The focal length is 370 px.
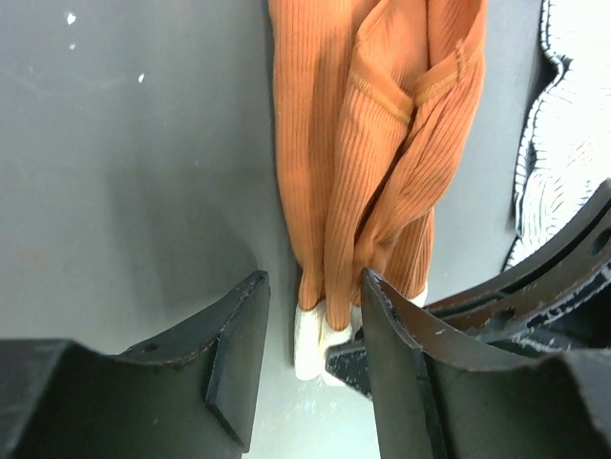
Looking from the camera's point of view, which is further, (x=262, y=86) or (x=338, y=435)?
(x=338, y=435)

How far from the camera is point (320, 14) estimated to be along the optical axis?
0.415ft

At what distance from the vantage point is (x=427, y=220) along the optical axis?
164mm

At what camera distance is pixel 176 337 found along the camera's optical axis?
0.269 ft

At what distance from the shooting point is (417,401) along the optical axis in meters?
0.065

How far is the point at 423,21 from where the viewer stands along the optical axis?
0.467 ft

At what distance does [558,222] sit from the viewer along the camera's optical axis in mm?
320

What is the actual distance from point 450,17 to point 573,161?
0.251 meters

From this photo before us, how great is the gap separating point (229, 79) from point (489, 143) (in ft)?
0.597

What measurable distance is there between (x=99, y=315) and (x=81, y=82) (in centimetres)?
6.9

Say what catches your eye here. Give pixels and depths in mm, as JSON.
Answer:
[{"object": "dark worktop", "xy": [124, 143], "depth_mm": 112}, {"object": "rust-orange briefs", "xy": [368, 143], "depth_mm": 127}]

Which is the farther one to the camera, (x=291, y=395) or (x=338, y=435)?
(x=338, y=435)

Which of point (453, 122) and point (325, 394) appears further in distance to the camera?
point (325, 394)

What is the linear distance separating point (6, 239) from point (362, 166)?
107 mm

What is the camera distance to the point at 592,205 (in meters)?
0.111

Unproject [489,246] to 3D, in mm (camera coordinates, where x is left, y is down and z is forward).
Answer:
(-128, 11, 266)

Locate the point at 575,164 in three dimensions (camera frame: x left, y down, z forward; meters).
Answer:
(-0.230, -0.056, 0.320)

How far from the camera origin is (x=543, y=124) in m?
0.272
